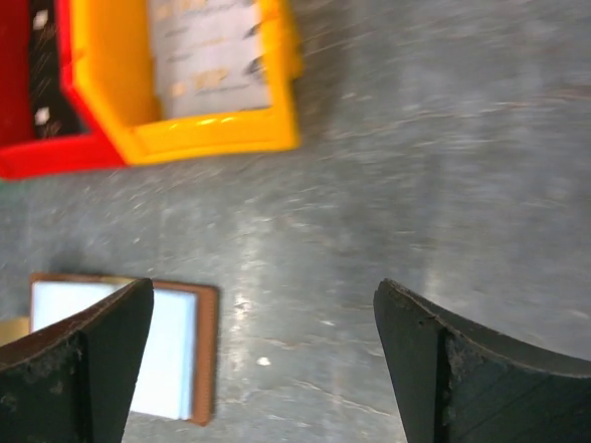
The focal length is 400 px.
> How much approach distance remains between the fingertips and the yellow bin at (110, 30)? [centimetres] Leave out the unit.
18.1
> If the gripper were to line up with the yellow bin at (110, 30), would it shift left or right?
left
